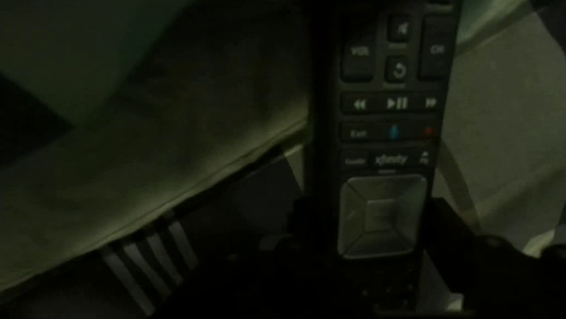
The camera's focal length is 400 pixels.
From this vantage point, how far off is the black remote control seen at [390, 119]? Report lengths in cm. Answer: 13.0
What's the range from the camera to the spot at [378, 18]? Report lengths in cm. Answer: 11.9
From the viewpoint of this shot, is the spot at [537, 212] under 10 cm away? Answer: Nope
